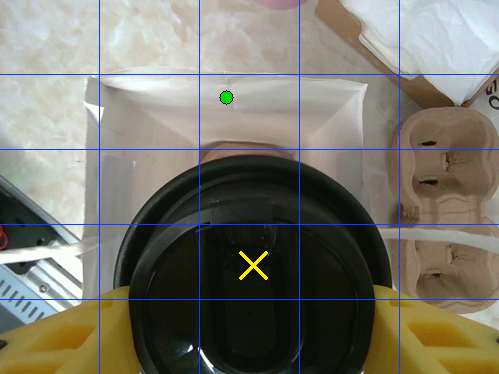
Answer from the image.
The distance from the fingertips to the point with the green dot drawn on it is 10 cm.
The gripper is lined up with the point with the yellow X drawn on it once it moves 0 cm right and 2 cm up.
